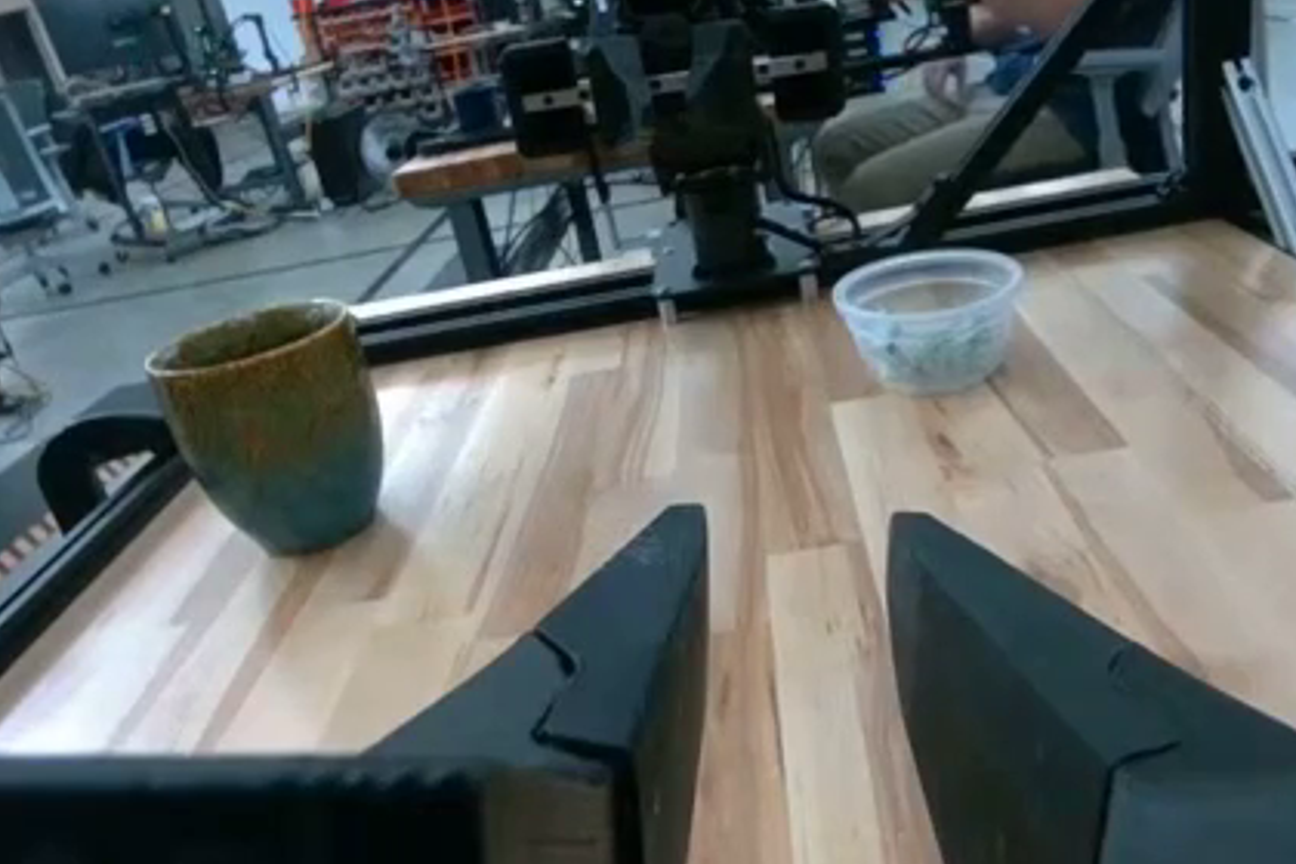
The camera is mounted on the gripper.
Q: Report the longest visible dimension of the brown opaque cup. Answer in a sentence.
A: The estimated length of the brown opaque cup is 13.0 centimeters.
Q: Tell me the distance from the viewpoint to the brown opaque cup. Answer in a sentence.
A: The depth of the brown opaque cup is 47.6 centimeters.
